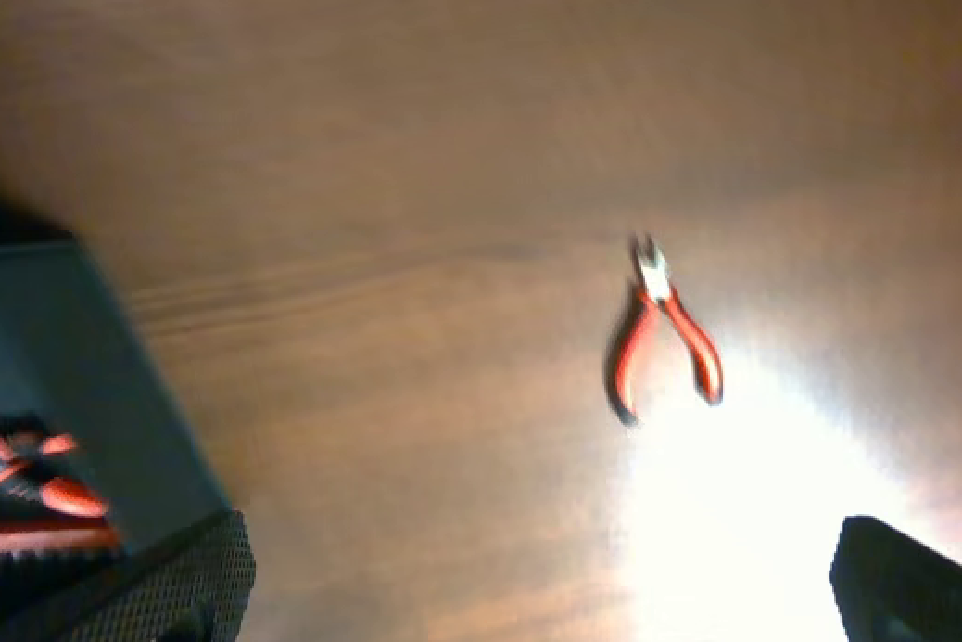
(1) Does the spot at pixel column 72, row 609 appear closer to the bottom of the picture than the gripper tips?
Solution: yes
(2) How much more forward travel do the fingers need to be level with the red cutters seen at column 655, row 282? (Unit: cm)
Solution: 27.5 cm
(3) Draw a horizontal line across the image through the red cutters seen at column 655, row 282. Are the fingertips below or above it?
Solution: below
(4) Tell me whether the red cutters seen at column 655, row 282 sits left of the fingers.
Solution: no
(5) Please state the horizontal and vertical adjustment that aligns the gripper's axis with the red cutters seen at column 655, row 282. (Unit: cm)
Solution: right 6.8 cm, then down 5.9 cm
